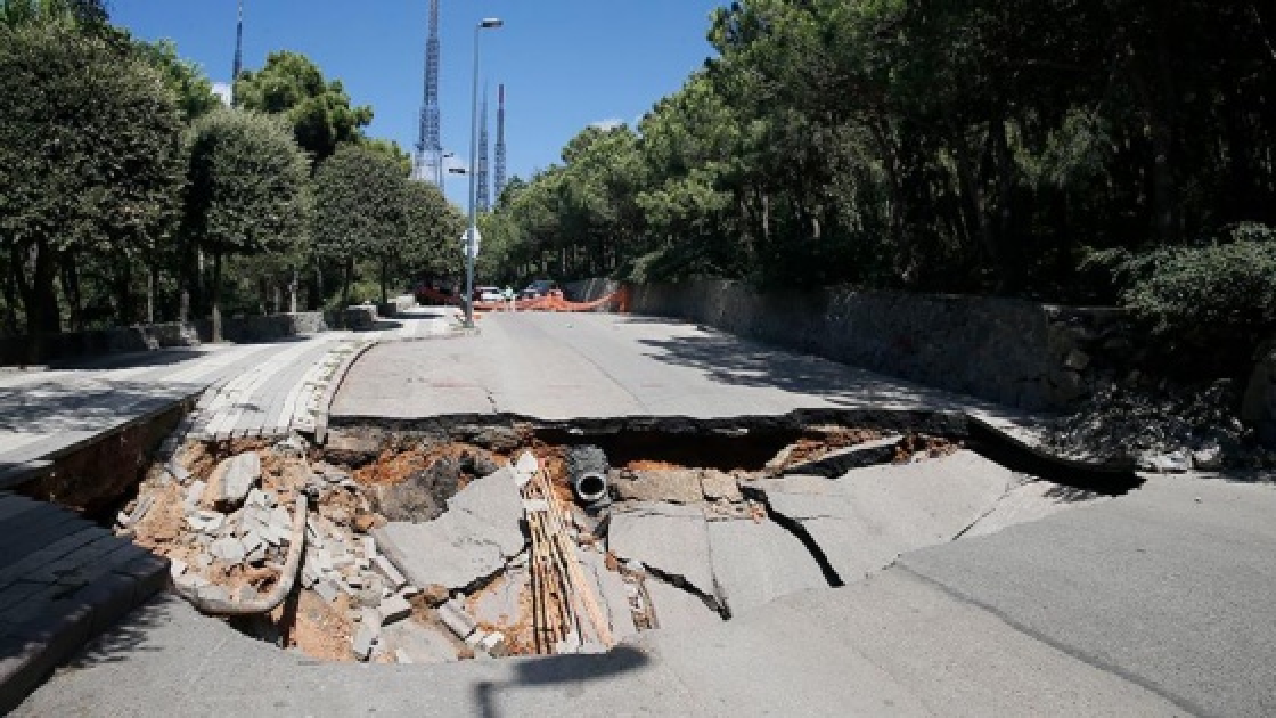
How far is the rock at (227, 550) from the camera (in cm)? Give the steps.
Edges: (209, 550), (246, 550)
Actual size: about 28.1 cm
Size in the image = 246 - 209 = 37 px
Focal length: about 920 px
Distance = focal length * actual size / size in the image = 920 * 28.1 / 37 = 698.7 cm
